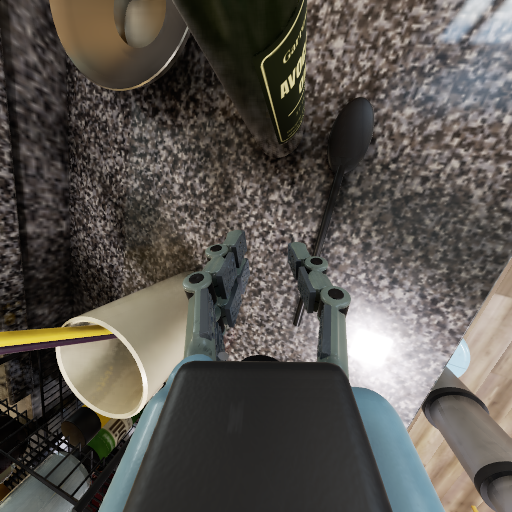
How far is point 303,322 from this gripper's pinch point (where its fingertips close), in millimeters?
166

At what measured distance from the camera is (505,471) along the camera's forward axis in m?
0.401

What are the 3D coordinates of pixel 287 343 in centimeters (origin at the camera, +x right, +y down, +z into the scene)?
(4.8, 13.4, 28.0)

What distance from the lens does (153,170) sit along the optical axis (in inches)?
11.00

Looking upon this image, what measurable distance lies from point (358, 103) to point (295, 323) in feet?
0.896

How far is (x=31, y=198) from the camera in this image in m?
0.284

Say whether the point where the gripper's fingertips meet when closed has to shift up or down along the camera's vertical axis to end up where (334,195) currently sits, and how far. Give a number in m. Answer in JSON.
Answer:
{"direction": "up", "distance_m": 0.074}

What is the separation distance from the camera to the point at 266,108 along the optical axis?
0.128 m

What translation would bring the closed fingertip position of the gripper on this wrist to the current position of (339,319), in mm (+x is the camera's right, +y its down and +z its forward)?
(30, 28, -59)

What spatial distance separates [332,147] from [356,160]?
0.031m

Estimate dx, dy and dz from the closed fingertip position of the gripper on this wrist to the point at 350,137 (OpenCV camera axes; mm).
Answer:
(95, -133, 56)

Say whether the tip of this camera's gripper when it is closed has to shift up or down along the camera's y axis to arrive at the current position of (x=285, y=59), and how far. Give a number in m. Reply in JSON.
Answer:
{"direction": "up", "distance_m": 0.106}

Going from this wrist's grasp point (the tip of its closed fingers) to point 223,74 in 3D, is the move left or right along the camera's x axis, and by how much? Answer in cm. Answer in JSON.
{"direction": "left", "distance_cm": 2.7}

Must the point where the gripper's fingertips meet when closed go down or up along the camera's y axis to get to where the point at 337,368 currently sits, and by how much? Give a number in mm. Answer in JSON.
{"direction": "down", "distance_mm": 18}

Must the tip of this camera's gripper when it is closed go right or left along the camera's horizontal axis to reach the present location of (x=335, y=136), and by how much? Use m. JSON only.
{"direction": "right", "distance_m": 0.080}

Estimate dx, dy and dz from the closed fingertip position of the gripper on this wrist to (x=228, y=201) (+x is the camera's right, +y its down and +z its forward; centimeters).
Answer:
(-4.8, -8.0, 11.5)

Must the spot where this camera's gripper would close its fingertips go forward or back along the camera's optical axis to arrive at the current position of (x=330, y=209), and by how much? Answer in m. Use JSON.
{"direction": "forward", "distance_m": 0.076}

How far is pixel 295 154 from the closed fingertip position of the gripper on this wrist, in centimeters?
15.8

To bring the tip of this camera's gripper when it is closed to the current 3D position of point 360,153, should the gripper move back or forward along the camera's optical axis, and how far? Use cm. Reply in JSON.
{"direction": "forward", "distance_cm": 5.9}

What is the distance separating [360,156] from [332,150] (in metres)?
0.031
